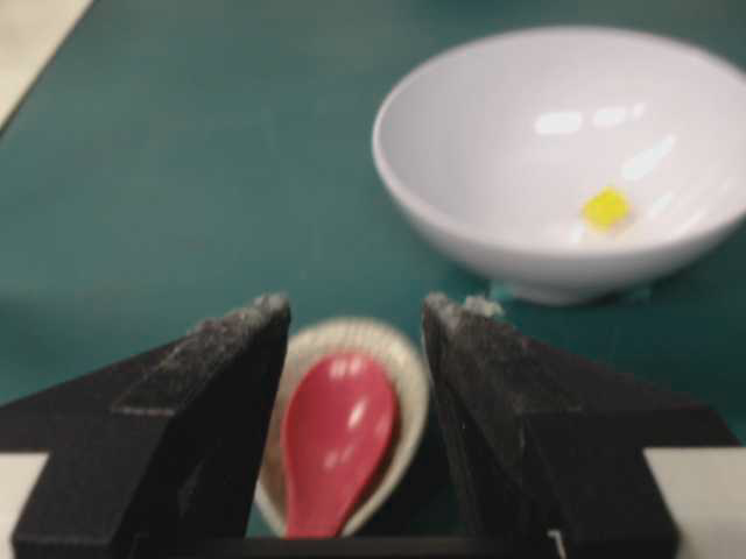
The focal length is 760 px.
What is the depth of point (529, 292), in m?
0.298
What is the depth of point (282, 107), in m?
0.460
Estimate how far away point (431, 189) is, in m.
0.325
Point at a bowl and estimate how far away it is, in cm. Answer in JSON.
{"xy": [504, 134], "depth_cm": 36.0}
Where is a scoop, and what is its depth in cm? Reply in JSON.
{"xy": [340, 418], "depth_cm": 26.0}
